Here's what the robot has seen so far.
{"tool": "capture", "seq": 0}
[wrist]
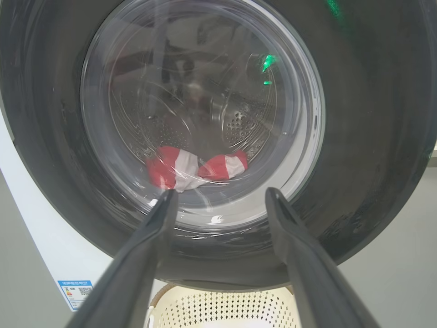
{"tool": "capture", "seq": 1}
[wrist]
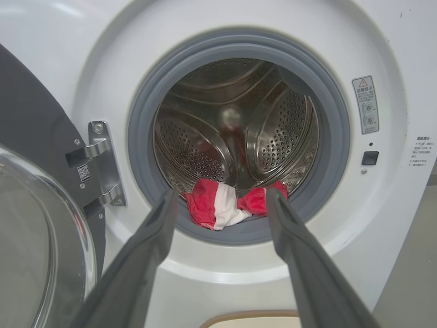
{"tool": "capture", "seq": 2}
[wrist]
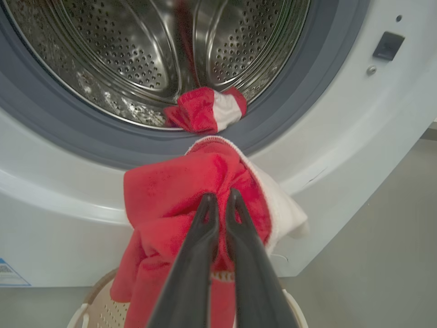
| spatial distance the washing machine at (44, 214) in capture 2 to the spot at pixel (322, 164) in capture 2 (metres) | 0.346 |
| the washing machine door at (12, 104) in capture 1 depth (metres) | 0.203 |
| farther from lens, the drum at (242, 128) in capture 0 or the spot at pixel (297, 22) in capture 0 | drum at (242, 128) in capture 0 |
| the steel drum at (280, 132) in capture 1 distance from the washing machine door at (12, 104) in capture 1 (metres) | 0.614 |
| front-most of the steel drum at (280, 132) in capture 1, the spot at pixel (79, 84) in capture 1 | spot at pixel (79, 84) in capture 1 |
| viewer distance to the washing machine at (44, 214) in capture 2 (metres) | 0.260 |
